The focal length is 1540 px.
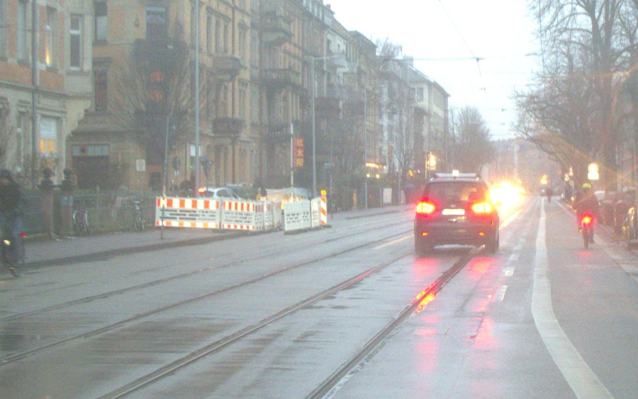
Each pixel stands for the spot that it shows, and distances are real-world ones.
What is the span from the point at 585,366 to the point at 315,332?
3816 cm

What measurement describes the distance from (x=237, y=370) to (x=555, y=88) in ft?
119

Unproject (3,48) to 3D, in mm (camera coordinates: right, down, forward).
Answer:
(-10720, -5127, 52791)

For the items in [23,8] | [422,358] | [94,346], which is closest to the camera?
[422,358]

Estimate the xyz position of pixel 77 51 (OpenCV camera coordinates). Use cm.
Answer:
(-938, -573, 6029)

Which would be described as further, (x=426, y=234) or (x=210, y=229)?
(x=210, y=229)

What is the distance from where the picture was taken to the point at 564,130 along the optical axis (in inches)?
616

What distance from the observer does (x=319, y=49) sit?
50879 mm

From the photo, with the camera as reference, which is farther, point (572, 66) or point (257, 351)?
point (257, 351)

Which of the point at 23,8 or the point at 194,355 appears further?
the point at 23,8

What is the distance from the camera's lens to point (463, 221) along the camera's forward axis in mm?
33860

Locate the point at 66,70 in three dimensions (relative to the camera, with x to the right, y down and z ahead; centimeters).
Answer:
(-962, -488, 5910)

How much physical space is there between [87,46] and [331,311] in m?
17.3

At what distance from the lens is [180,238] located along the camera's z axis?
167ft

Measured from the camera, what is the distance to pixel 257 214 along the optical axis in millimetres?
51083

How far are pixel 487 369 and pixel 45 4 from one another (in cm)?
4657

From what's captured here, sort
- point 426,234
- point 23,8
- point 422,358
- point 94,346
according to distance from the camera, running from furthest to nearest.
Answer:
point 23,8 → point 94,346 → point 426,234 → point 422,358

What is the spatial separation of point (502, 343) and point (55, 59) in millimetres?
44943

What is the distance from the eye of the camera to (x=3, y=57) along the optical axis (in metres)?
52.7

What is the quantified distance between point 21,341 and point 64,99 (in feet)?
109

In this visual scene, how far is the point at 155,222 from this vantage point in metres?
50.7

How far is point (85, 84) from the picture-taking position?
61108 millimetres

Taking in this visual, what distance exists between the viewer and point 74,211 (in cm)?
4174
